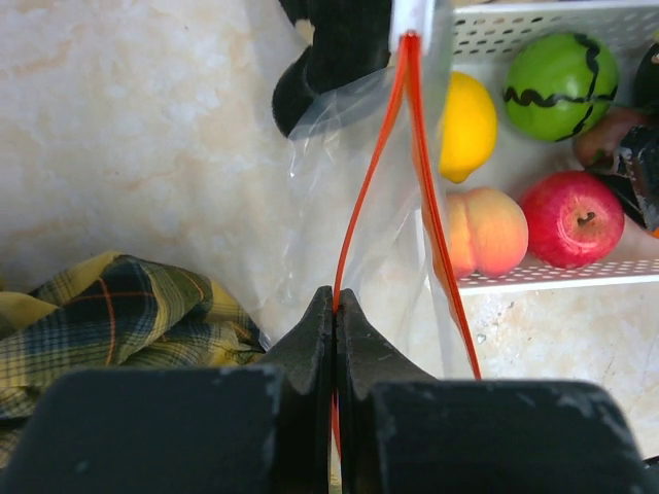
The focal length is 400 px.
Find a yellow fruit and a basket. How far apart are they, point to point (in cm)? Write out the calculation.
Yellow fruit: at (470, 113), depth ≈ 30.7 cm
Basket: at (490, 33), depth ≈ 31.8 cm
Offset across the image ≈ 7.1 cm
Depth offset = 31.8 - 30.7 = 1.1 cm
Distance = sqrt(offset across the image^2 + depth offset^2) = sqrt(7.1^2 + 1.1^2) = 7.2 cm
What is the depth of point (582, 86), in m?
0.29
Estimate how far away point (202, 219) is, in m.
0.36
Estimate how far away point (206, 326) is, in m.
0.30
